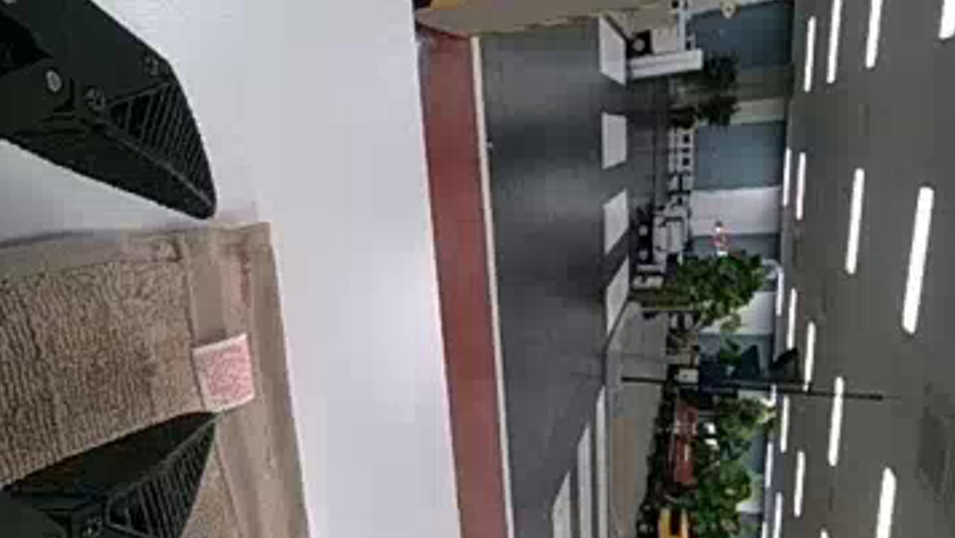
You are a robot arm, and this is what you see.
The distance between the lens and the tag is 22.2 centimeters.
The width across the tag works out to 2.0 centimeters.
